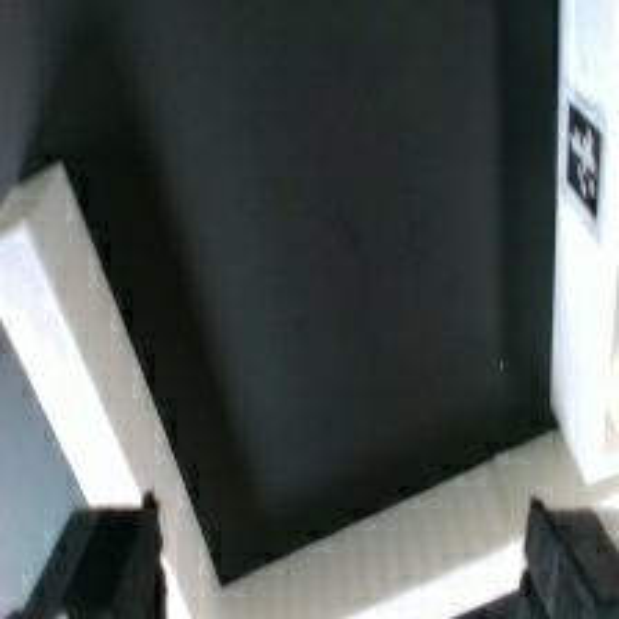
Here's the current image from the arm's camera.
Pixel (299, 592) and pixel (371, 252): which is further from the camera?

pixel (299, 592)

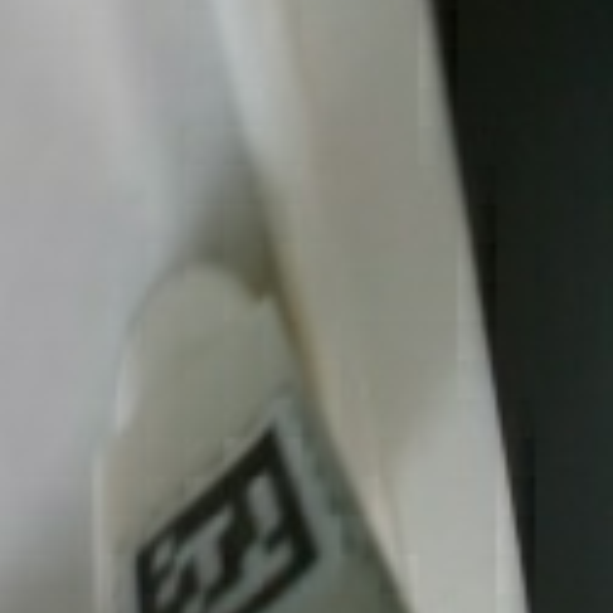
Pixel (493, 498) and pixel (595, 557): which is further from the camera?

pixel (595, 557)

